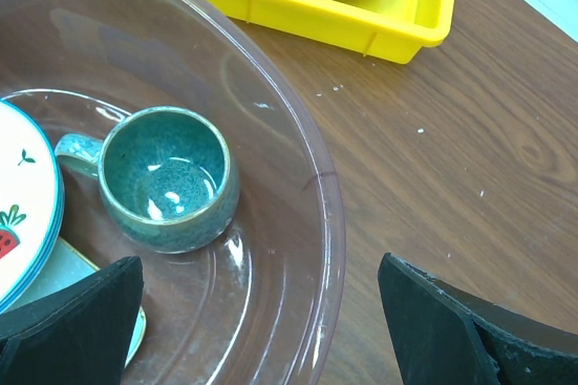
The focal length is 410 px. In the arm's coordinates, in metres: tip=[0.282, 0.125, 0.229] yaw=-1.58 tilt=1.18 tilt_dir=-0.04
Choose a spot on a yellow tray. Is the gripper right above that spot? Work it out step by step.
Yellow tray: at (386, 22)
Going straight down, the gripper lands at: (240, 309)
Error right in the image ≈ 0.125 m
Error up in the image ≈ 0.249 m
Image right, in the arm's axes = (cos(yaw), sin(yaw)) = (cos(-1.58), sin(-1.58)) = (-0.009, -1.000)
Image up, in the arm's axes = (-sin(yaw), cos(yaw)) = (1.000, -0.009)
Move = error right × image right + error up × image up = 0.125 × (-0.009, -1.000) + 0.249 × (1.000, -0.009) = (0.248, -0.127) m
Target = tip + move = (0.282, 0.125) + (0.248, -0.127) = (0.530, -0.002) m
Length of the move = √(0.248² + (-0.127)²) = 0.279 m
Lined up (within 0.02 m)? 0.279 ≥ 0.02, so no
